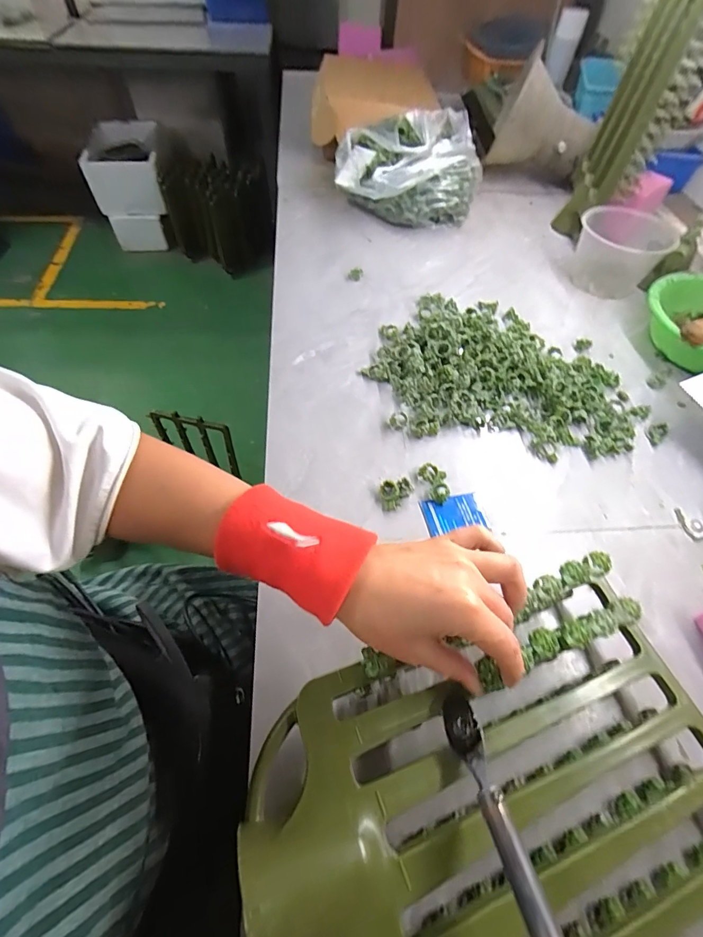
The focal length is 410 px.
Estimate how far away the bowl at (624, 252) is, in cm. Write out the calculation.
Edge pixels: (574, 248), (676, 248)
Actual span ≈ 16.6 cm
Span in the image = 676 - 574 = 102 px
Distance = focal length * actual span / span in the image = 410 * 16.6 / 102 = 66.7 cm
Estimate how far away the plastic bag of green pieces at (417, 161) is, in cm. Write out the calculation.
Edge pixels: (334, 169), (482, 169)
Actual span ≈ 27.6 cm
Span in the image = 482 - 334 = 148 px
Distance = focal length * actual span / span in the image = 410 * 27.6 / 148 = 76.5 cm
